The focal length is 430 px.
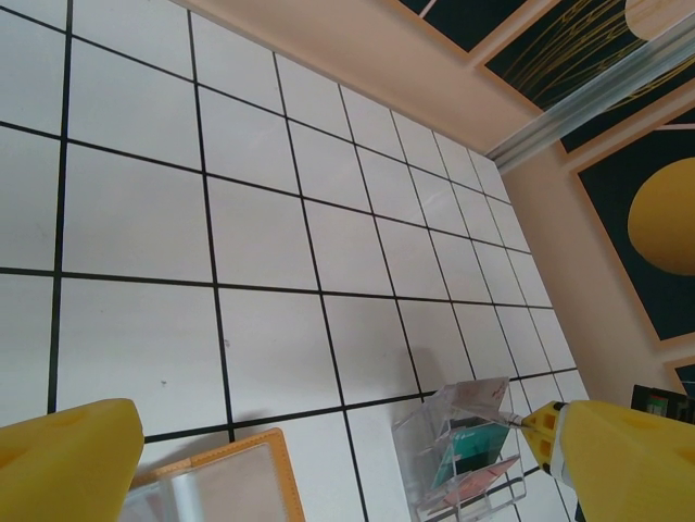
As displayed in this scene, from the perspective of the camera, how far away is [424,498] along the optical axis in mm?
342

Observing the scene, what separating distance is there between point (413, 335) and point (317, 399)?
0.145 meters

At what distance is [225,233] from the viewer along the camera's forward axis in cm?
34.2

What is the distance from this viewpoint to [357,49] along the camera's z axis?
0.559 meters

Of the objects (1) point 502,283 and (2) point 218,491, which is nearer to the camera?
(2) point 218,491

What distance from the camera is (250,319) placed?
0.324 metres

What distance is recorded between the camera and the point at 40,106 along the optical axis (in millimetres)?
286

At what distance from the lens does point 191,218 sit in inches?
12.89

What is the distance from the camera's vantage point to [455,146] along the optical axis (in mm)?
727

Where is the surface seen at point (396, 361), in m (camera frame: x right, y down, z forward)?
(0.049, 0.093, 0.409)

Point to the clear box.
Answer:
(467, 457)

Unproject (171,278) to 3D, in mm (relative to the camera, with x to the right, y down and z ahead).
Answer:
(-121, 11, 296)

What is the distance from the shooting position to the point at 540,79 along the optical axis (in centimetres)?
69.7

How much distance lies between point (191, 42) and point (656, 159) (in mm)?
699

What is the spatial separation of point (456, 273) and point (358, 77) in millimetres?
302

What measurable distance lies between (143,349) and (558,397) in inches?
21.68

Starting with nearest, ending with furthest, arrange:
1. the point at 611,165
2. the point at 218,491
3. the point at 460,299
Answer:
the point at 218,491
the point at 460,299
the point at 611,165

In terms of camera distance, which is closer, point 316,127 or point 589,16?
point 316,127
